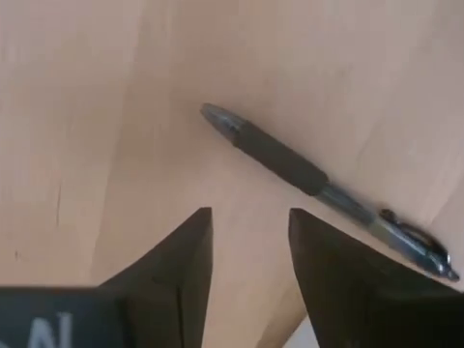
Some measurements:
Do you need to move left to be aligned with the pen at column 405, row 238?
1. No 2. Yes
1
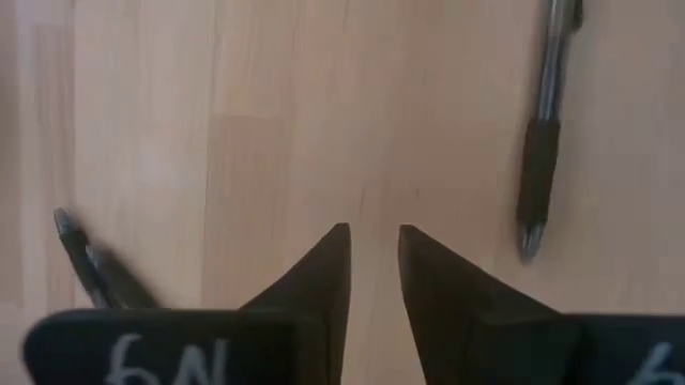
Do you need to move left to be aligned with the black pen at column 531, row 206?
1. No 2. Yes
1
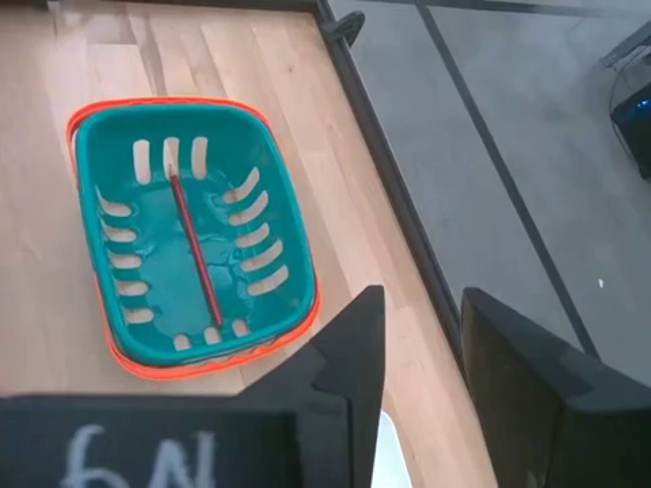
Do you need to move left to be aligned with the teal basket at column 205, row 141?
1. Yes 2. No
1
